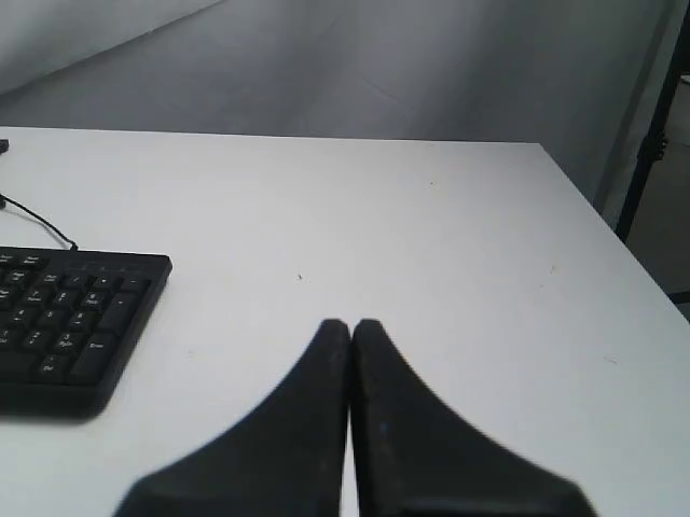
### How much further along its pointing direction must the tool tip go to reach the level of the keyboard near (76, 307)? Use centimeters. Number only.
21.5

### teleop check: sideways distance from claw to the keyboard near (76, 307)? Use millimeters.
175 to the left

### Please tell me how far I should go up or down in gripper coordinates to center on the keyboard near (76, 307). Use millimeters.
94 down

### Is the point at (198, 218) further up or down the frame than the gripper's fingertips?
up

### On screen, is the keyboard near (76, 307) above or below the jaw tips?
above

